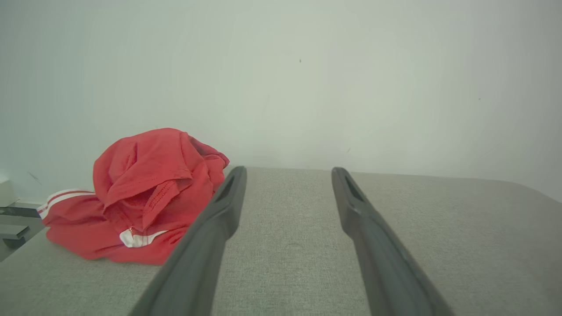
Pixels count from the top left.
Measured in 3D, the distance from pixel [145, 247] to pixel [170, 291] is 24 cm.
Measured in 3D, the distance from pixel [162, 80] to pixel [81, 301] is 55 cm.
Measured in 3D, the distance from pixel [357, 193] to pixel [466, 80] is 78 cm.
The estimated depth of pixel [162, 80] from the camera is 58 cm.
